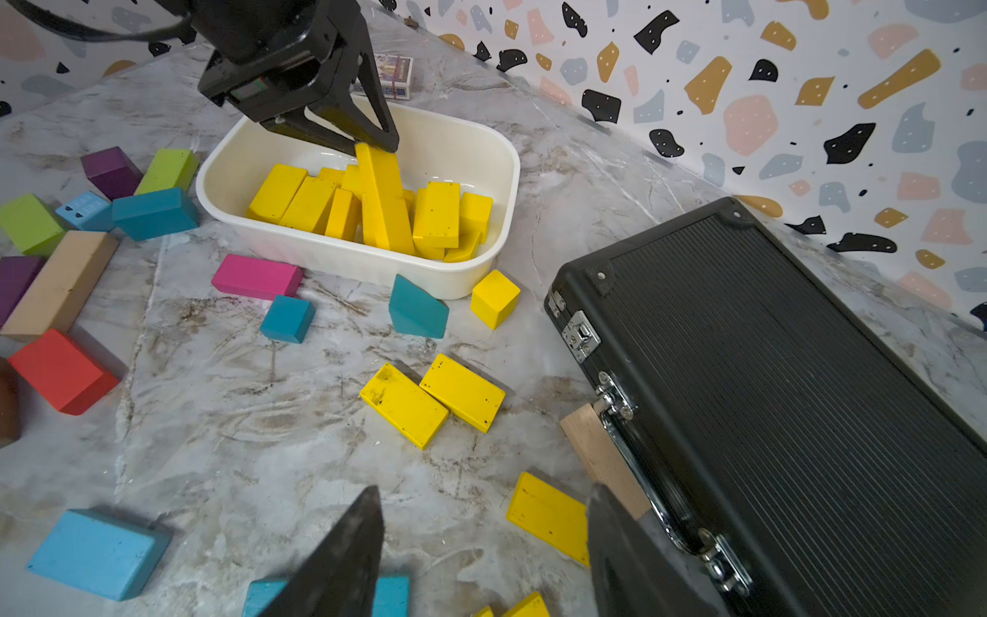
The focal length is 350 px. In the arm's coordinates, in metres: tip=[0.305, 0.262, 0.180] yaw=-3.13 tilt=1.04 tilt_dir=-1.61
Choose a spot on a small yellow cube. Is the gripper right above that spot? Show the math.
Small yellow cube: at (474, 206)
Going straight down, the gripper lands at: (467, 528)
Gap right in the picture ≈ -0.003 m
Gap up in the picture ≈ 0.240 m
Picture right, in the arm's axes = (cos(yaw), sin(yaw)) = (cos(-3.13), sin(-3.13)) = (-1.000, -0.012)
Picture up, in the arm's axes = (-sin(yaw), cos(yaw)) = (0.012, -1.000)
Move = gap right × picture right + gap up × picture up = -0.003 × (-1.000, -0.012) + 0.240 × (0.012, -1.000) = (0.006, -0.240) m
Goal = tip + move = (0.305, 0.262) + (0.006, -0.240) = (0.311, 0.022) m
Distance to move = √(0.006² + (-0.240)²) = 0.240 m
Lined up (within 0.02 m)? 0.240 ≥ 0.02, so no
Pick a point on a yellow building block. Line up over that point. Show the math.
Yellow building block: at (546, 512)
Going straight down, the gripper lands at: (467, 528)
Gap right in the picture ≈ 0.051 m
Gap up in the picture ≈ 0.008 m
Picture right, in the arm's axes = (cos(yaw), sin(yaw)) = (cos(-3.13), sin(-3.13)) = (-1.000, -0.012)
Picture up, in the arm's axes = (-sin(yaw), cos(yaw)) = (0.012, -1.000)
Move = gap right × picture right + gap up × picture up = 0.051 × (-1.000, -0.012) + 0.008 × (0.012, -1.000) = (-0.051, -0.009) m
Goal = tip + move = (0.305, 0.262) + (-0.051, -0.009) = (0.254, 0.253) m
Distance to move = √((-0.051)² + (-0.009)²) = 0.052 m
Already lined up (within 0.02 m)? 0.052 ≥ 0.02, so no
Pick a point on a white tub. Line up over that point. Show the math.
White tub: at (450, 148)
Going straight down, the gripper lands at: (467, 528)
Gap right in the picture ≈ -0.029 m
Gap up in the picture ≈ 0.303 m
Picture right, in the arm's axes = (cos(yaw), sin(yaw)) = (cos(-3.13), sin(-3.13)) = (-1.000, -0.012)
Picture up, in the arm's axes = (-sin(yaw), cos(yaw)) = (0.012, -1.000)
Move = gap right × picture right + gap up × picture up = -0.029 × (-1.000, -0.012) + 0.303 × (0.012, -1.000) = (0.033, -0.303) m
Goal = tip + move = (0.305, 0.262) + (0.033, -0.303) = (0.338, -0.041) m
Distance to move = √(0.033² + (-0.303)²) = 0.305 m
Already lined up (within 0.02 m)? 0.305 ≥ 0.02, so no
